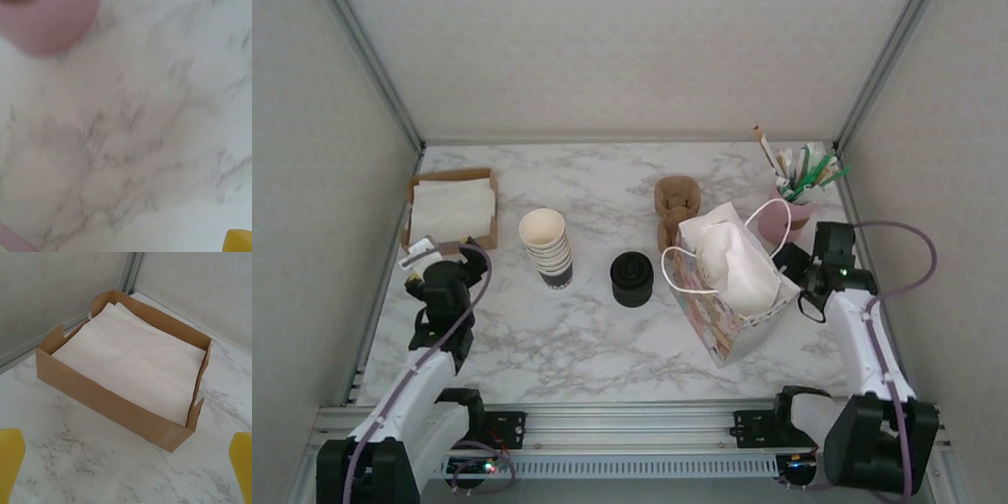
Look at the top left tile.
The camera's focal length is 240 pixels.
**Question:** Find the offset of the pink cup at (31, 24) from the fingertip point, expressed in the gripper frame. (in centimetres)
**Answer:** 5.5 cm to the left, 8.1 cm up and 12.4 cm forward

